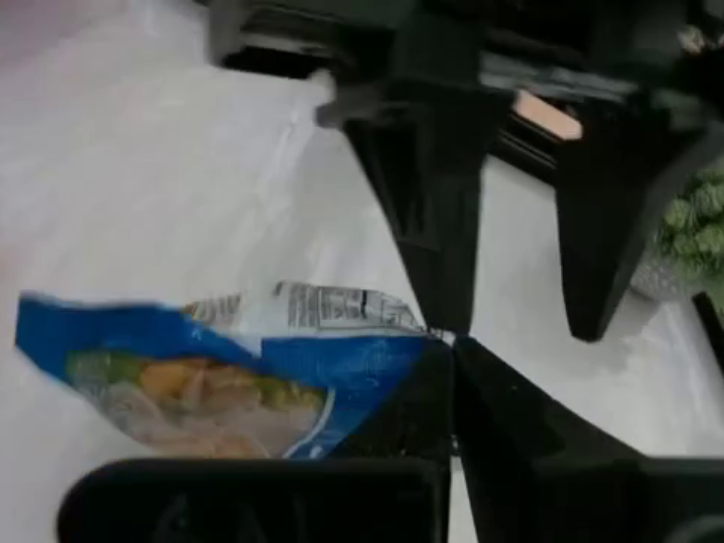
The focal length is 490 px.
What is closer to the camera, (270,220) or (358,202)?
(270,220)

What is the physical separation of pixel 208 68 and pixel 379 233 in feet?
0.57

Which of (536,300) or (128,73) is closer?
(128,73)

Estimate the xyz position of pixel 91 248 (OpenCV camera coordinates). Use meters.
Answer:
(-0.128, -0.011, 0.240)

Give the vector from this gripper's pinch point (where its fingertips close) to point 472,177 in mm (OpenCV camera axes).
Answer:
(9, -43, 12)

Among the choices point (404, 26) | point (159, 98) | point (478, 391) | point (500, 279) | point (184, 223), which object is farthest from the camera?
point (500, 279)

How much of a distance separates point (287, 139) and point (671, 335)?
36.7 cm

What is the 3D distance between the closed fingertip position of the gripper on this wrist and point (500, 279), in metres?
0.26

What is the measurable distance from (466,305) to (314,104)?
0.30 m

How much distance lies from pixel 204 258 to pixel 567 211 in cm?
18.2

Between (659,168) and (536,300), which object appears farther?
(536,300)

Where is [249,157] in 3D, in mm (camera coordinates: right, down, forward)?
(-72, -74, 323)

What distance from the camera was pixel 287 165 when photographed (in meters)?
0.33

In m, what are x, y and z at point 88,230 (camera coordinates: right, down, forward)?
(-0.132, -0.020, 0.245)

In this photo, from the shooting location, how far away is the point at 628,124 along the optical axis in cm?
15.4

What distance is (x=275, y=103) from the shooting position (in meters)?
0.37

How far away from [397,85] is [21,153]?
0.773ft

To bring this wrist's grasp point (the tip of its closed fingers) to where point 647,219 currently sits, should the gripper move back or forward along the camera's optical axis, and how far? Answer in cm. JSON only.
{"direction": "forward", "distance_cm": 4.1}

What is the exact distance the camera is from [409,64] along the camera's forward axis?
99 millimetres

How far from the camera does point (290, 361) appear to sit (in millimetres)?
109

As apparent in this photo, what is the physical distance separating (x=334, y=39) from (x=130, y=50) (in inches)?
11.67

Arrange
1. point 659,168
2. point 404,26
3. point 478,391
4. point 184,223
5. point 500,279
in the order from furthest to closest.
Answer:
point 500,279
point 184,223
point 659,168
point 404,26
point 478,391

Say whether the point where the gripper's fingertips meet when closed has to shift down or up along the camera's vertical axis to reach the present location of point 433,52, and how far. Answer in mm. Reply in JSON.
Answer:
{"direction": "up", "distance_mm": 65}

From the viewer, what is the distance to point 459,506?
9.42 inches

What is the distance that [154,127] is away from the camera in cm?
30.3

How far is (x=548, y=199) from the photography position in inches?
18.10

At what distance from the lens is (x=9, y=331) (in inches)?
8.09
